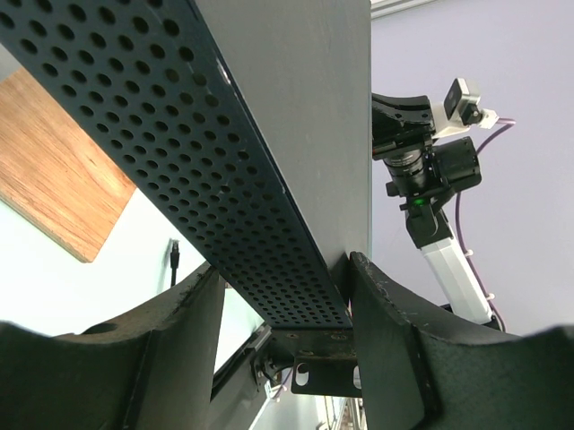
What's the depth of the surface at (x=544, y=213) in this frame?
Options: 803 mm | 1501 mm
803 mm
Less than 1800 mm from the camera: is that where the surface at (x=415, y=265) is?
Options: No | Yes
Yes
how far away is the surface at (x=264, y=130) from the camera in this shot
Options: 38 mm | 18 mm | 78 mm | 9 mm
78 mm
